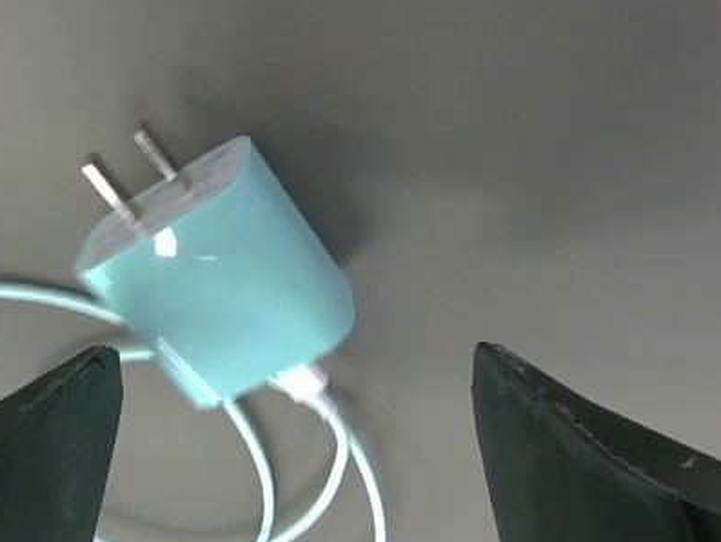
How far apart are the spot at (478, 391) and the spot at (324, 202) in real space, point to point? A rough figure will do.
Answer:
2 inches
Compute the depth of the spot at (89, 166) in camera coordinates. A rough figure will do.
Answer:
6 inches
What distance is the spot at (562, 242) from the camera at? A rough figure will do.
Answer:
7 inches
Okay, the spot at (266, 430) versus the spot at (122, 162): which one's closer to the camera?
Answer:
the spot at (122, 162)
Give the depth of the spot at (531, 110) relative to the camera. A rough figure will do.
Answer:
6 inches
